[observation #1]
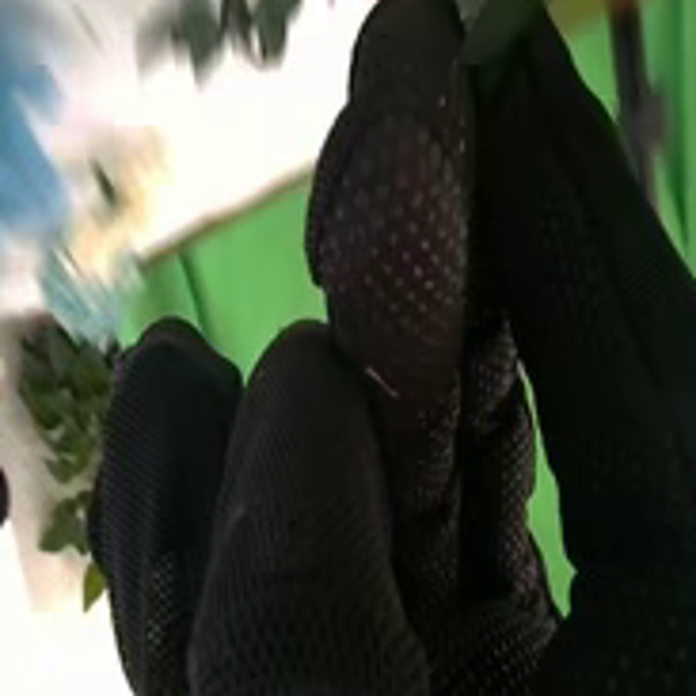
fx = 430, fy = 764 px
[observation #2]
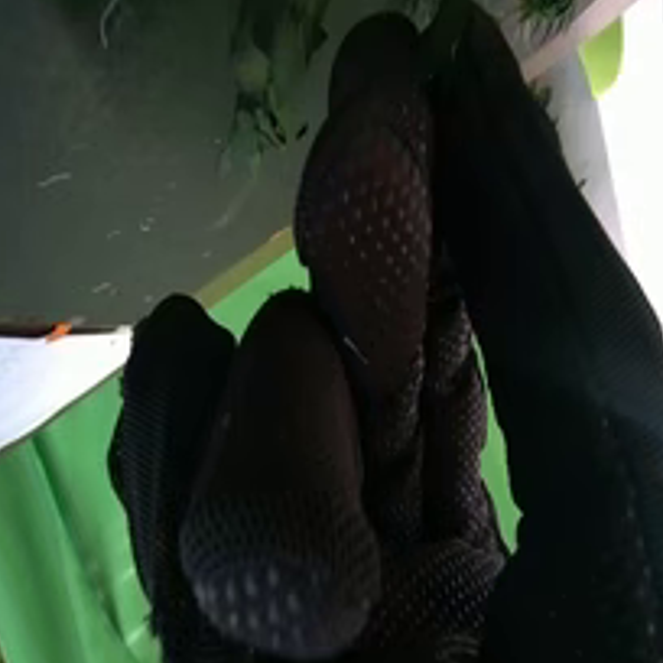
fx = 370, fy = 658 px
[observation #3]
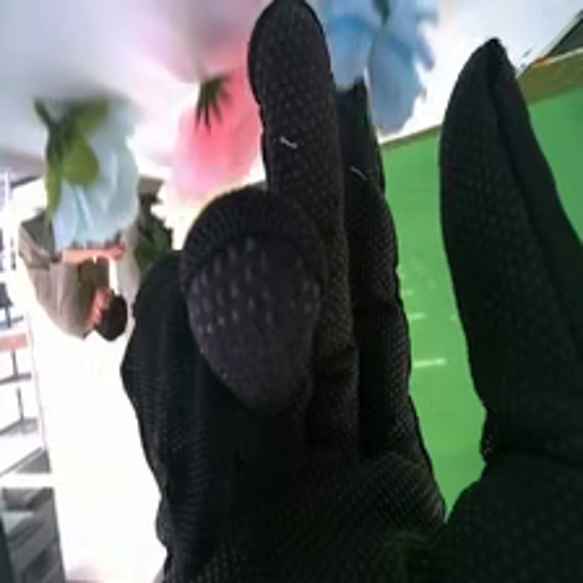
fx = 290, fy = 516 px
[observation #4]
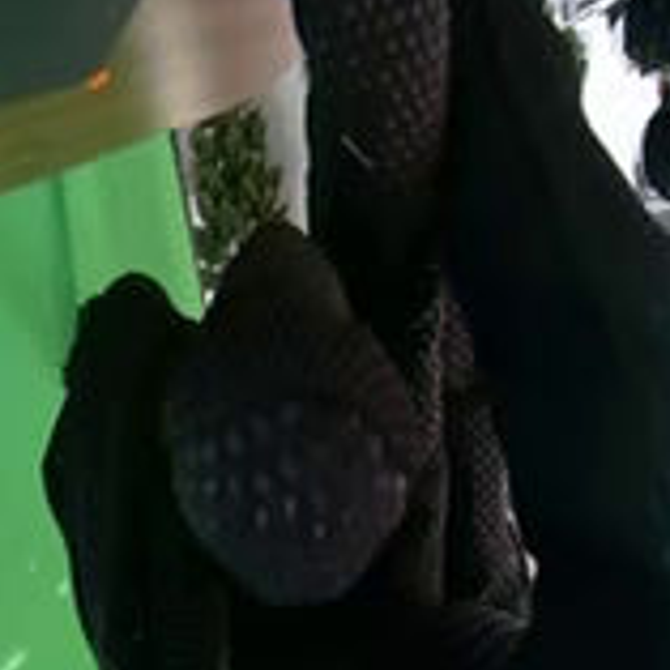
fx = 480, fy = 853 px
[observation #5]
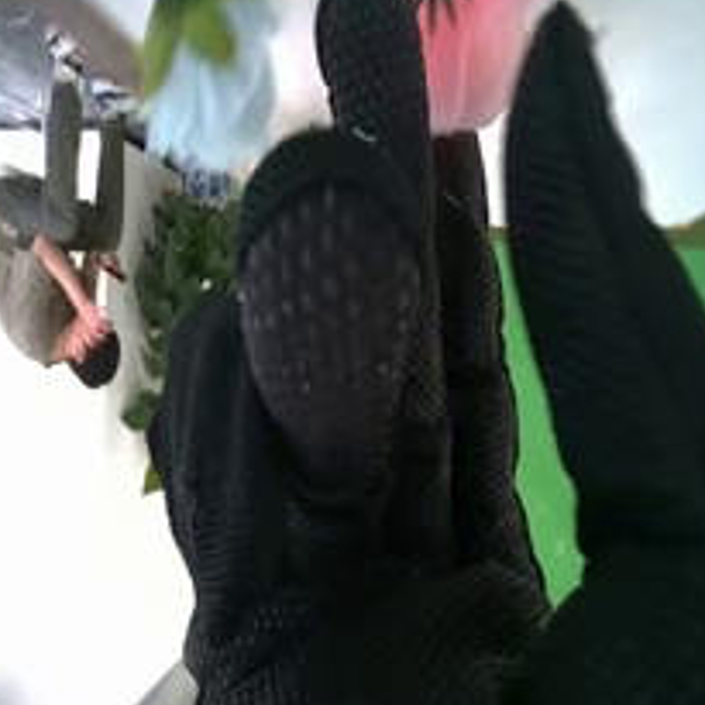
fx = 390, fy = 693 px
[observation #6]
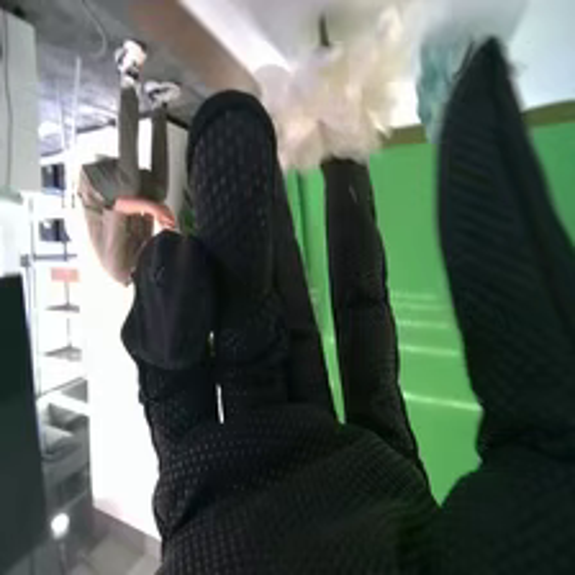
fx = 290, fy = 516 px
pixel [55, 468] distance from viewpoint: 3.13 meters
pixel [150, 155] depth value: 2.13 meters
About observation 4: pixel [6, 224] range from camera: 1.01 meters
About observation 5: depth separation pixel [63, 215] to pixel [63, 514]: 0.79 meters
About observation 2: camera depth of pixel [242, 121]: 0.13 meters
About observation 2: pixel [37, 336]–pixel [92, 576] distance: 1.31 meters
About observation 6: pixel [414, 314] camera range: 1.06 meters
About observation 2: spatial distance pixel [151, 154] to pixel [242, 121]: 0.03 meters
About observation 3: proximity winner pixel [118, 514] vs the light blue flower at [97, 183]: the light blue flower at [97, 183]
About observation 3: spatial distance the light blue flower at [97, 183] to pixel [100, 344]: 3.05 meters
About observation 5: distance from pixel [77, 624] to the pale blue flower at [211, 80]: 3.20 meters
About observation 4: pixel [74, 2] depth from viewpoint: 0.21 meters
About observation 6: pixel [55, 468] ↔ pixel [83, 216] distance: 2.13 meters
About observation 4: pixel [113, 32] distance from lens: 0.25 meters
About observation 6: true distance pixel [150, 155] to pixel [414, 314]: 1.93 meters
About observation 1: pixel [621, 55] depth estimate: 0.34 meters
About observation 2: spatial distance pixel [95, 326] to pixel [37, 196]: 0.13 meters
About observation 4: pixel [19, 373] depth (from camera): 1.01 meters
